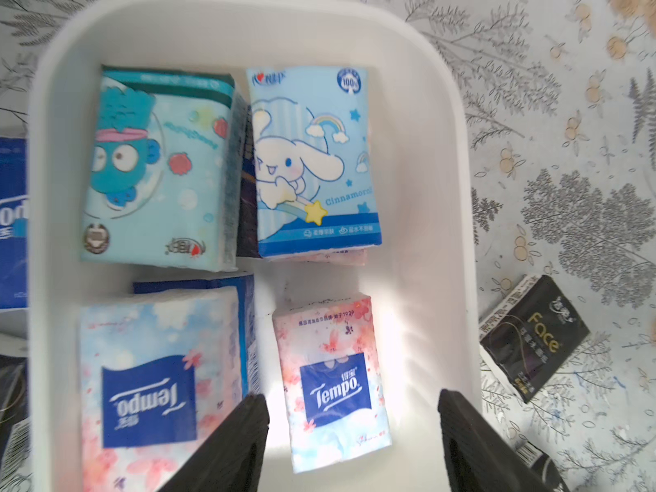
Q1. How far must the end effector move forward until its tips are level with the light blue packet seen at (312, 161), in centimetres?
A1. 5.0 cm.

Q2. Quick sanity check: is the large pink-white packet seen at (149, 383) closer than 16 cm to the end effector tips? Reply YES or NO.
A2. YES.

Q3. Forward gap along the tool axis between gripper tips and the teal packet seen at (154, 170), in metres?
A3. 0.041 m.

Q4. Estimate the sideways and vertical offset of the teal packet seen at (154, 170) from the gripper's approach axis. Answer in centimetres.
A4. Left by 7.1 cm and up by 6.6 cm.

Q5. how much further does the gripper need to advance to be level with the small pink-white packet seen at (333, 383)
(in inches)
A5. 1.3 in.

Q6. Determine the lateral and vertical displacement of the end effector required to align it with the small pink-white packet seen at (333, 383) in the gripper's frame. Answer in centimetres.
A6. Left by 0.7 cm and down by 3.0 cm.

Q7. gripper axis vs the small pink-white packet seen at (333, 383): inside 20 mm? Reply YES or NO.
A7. NO.

